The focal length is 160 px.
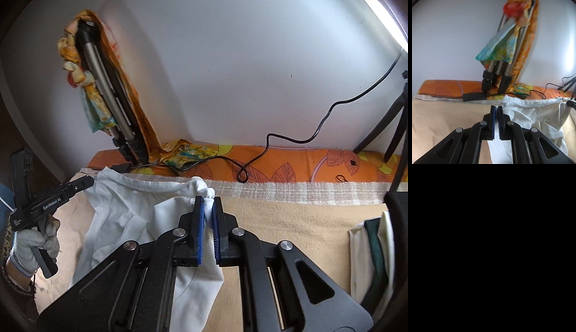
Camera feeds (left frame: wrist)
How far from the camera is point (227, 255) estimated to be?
0.210ft

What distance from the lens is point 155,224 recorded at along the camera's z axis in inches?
5.42

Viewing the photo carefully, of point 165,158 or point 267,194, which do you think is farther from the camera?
point 165,158

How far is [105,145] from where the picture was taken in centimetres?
44.2

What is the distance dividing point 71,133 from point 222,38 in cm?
62.4

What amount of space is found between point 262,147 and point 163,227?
0.718ft

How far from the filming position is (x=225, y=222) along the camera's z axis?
0.088m

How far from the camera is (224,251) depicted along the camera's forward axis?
0.066 meters

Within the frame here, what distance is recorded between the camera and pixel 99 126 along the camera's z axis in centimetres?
22.7

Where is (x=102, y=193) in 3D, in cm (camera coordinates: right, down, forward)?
(-15.0, 4.6, 19.6)

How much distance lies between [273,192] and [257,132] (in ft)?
0.432

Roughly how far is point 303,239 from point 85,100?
14.31 inches

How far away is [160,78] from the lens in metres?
0.249

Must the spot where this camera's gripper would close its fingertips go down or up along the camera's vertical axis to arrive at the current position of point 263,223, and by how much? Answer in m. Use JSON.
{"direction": "down", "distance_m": 0.032}

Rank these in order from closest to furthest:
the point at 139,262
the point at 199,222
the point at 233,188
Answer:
the point at 139,262 < the point at 199,222 < the point at 233,188

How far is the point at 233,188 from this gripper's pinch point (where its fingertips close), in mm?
87

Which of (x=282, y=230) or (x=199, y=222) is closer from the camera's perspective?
(x=199, y=222)

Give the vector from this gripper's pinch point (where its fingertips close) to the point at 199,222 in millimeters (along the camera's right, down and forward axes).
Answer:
(-4, -2, -42)

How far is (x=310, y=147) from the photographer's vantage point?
0.240 m

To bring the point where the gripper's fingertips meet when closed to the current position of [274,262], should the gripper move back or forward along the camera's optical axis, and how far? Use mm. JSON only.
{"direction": "back", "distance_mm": 70}

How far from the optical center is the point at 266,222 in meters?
0.158

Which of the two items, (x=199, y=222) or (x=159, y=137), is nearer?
(x=199, y=222)

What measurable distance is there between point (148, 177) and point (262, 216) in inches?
8.10

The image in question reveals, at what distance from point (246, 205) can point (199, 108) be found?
19.1 centimetres

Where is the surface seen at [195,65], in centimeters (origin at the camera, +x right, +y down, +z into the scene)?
(-1.4, -15.8, 22.2)

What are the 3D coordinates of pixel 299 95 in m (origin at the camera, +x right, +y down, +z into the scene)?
(0.155, -0.109, 0.202)

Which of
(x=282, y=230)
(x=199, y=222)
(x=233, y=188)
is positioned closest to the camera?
(x=199, y=222)
